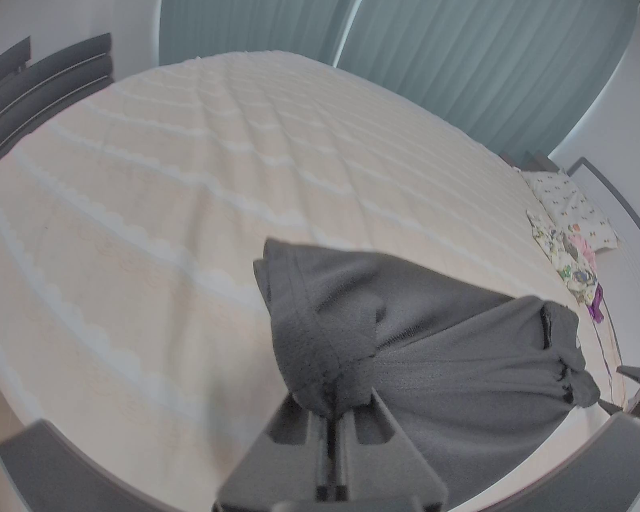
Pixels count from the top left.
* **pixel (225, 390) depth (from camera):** 100 millimeters
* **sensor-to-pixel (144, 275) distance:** 118 millimeters
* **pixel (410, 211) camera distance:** 250 millimeters
